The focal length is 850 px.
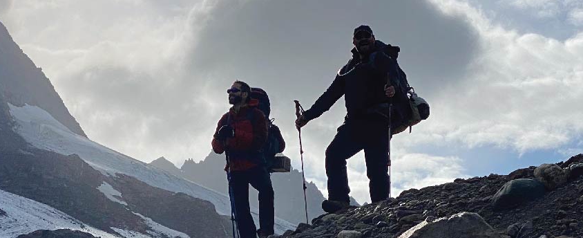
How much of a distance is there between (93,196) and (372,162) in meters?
60.5

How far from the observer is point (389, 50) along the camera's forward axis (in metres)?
9.32

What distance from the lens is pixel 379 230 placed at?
7.87 m

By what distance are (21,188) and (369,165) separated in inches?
2424

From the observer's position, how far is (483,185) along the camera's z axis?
8.24 meters

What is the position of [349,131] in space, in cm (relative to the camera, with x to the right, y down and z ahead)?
(64, 13, 950)

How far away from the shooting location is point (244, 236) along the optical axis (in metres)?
10.8

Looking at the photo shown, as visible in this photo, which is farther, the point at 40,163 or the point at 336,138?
the point at 40,163

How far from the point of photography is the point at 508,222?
7052 millimetres

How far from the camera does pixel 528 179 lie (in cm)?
744

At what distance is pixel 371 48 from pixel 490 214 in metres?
2.68

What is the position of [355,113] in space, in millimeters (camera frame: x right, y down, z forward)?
(694, -58, 9433)

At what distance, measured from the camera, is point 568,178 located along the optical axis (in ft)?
24.4

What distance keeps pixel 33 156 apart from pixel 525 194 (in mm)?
70296

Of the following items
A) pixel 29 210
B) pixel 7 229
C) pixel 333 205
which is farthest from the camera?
pixel 29 210

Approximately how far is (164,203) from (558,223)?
221 feet

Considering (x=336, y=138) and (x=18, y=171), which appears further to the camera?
(x=18, y=171)

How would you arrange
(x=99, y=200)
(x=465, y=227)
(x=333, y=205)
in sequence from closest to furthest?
(x=465, y=227), (x=333, y=205), (x=99, y=200)

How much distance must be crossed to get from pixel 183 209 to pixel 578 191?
6656cm

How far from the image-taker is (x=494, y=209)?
292 inches

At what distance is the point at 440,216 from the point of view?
747 cm

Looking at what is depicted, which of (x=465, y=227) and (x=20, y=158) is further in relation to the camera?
(x=20, y=158)

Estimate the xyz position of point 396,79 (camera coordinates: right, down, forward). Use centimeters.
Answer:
(111, -43, 926)
